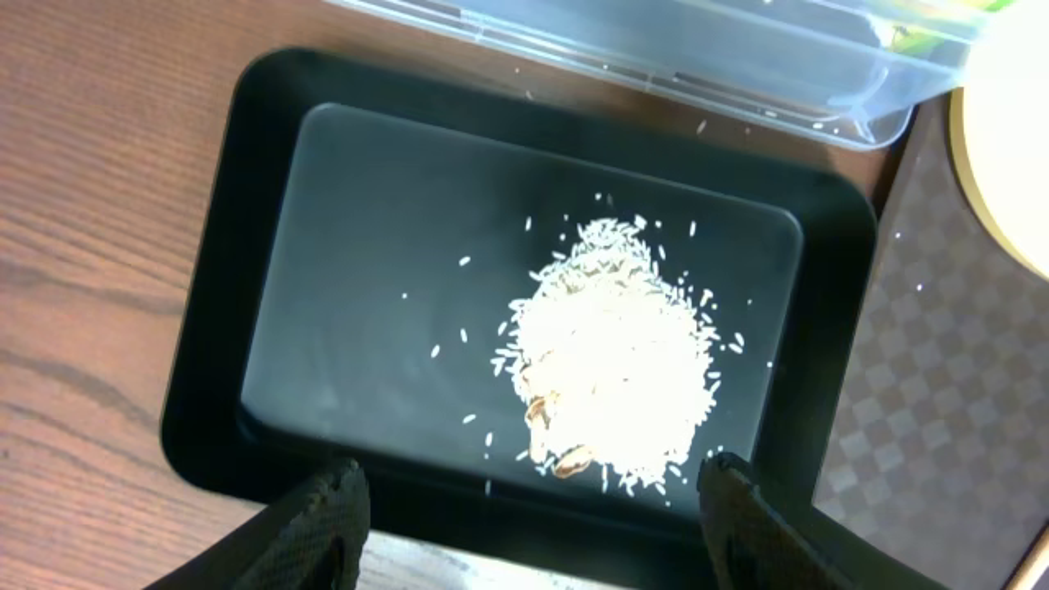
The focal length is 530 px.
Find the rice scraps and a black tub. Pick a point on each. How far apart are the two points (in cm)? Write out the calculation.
Rice scraps: at (623, 354), depth ≈ 25.4 cm
Black tub: at (215, 328), depth ≈ 23.1 cm
Difference across the image ≈ 18.2 cm
Depth difference = 25.4 - 23.1 = 2.3 cm
Distance = √(difference across the image² + depth difference²) = √(18.2² + 2.3²) = 18.3 cm
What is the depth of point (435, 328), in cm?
25.4
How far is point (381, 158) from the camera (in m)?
0.25
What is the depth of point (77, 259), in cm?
25.7
